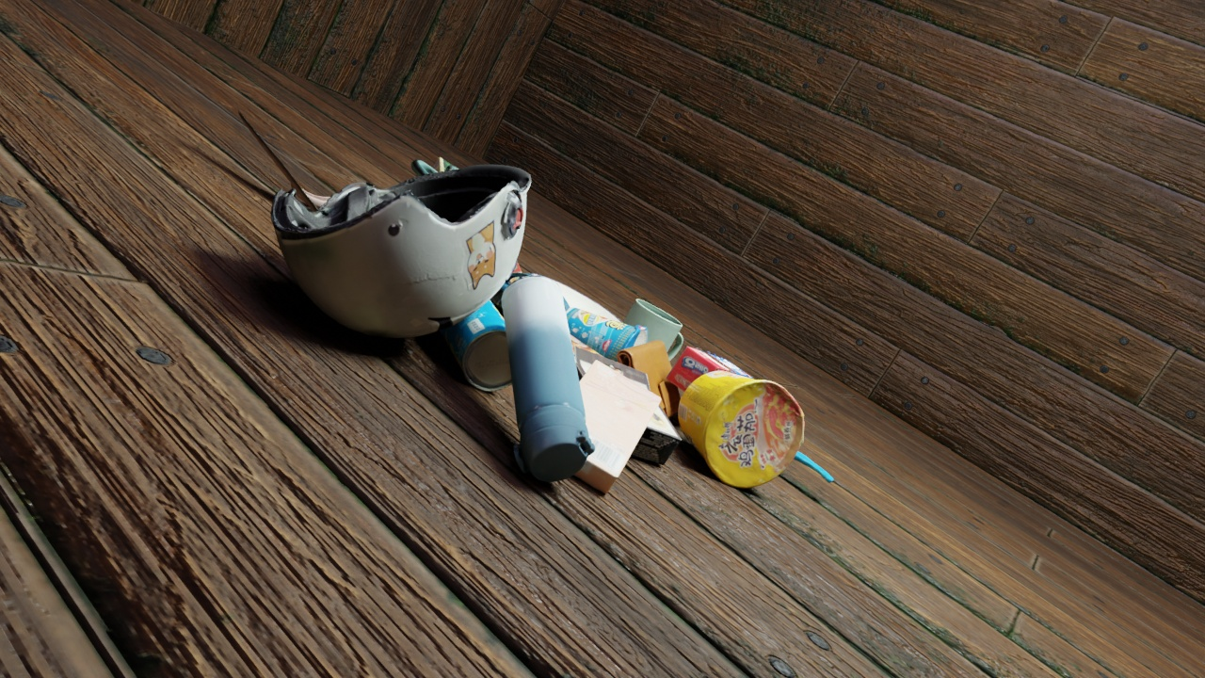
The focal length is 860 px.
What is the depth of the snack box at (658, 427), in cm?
99.2
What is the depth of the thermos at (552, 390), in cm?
81.1
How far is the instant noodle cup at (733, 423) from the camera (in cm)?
109.7
